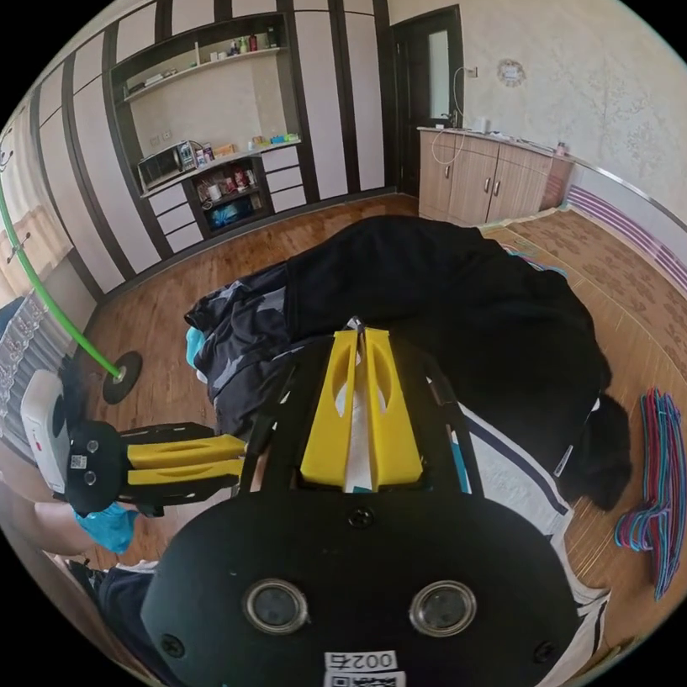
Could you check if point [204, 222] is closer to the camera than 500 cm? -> yes
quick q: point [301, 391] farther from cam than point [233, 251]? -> no
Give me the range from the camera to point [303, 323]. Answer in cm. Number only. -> 38
